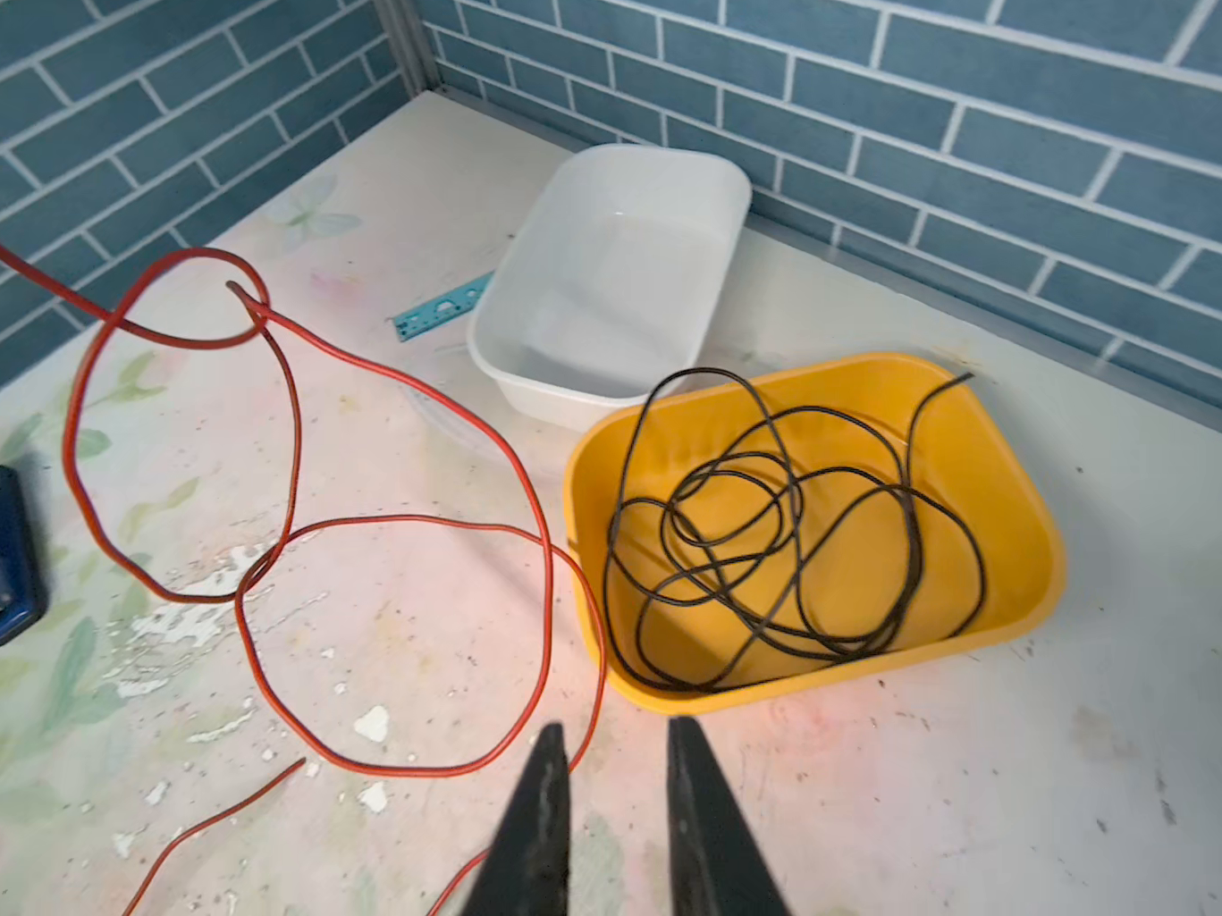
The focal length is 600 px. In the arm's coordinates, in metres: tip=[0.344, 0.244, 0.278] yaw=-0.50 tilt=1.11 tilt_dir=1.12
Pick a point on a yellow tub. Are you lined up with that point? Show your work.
Yellow tub: at (760, 693)
Spot straight below the gripper: (660, 845)
Gap right in the picture ~ 0.051 m
Gap up in the picture ~ 0.049 m
Picture right, in the arm's axes = (cos(yaw), sin(yaw)) = (cos(-0.50), sin(-0.50)) = (0.878, -0.479)
Picture up, in the arm's axes = (-sin(yaw), cos(yaw)) = (0.479, 0.878)
Move = gap right * picture right + gap up * picture up = 0.051 * (0.878, -0.479) + 0.049 * (0.479, 0.878) = (0.068, 0.019) m
Target = tip + move = (0.344, 0.244) + (0.068, 0.019) = (0.412, 0.263) m
Distance to move = sqrt(0.068**2 + 0.019**2) = 0.071 m
Lined up (within 0.02 m)? 0.071 >= 0.02, so no
